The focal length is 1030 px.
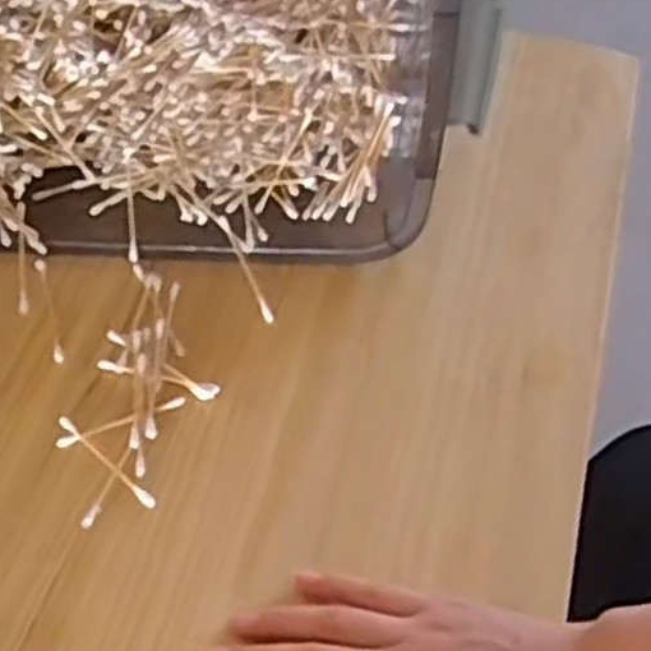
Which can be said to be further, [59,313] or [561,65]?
[561,65]

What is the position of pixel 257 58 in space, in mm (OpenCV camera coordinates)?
(-42, -166, 623)

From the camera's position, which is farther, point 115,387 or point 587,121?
point 587,121

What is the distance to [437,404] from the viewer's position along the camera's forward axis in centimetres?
57.5

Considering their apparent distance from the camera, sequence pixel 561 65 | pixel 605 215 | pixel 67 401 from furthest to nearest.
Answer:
pixel 561 65, pixel 605 215, pixel 67 401

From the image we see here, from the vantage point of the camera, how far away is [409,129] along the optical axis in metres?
0.63

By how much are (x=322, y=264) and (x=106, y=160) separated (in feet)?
0.50

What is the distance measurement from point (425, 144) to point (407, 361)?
0.409 ft

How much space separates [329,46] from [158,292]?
0.18m

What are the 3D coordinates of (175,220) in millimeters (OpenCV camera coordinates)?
(-92, -65, 620)

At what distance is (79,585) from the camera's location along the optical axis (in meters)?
0.51

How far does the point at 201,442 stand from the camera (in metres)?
0.56

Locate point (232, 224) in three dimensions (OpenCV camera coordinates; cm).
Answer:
(-5.7, -6.3, 62.6)

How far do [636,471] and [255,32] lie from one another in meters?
0.33

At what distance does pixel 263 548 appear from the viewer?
526 mm

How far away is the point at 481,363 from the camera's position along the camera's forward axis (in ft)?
1.95

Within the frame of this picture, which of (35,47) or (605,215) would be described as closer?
(35,47)

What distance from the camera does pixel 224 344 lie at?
591 mm

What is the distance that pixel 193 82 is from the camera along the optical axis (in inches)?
24.73

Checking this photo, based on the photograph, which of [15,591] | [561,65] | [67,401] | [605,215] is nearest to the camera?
[15,591]

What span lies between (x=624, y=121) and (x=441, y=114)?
0.742ft

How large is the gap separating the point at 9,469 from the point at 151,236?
0.16 metres

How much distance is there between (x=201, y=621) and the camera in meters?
0.51
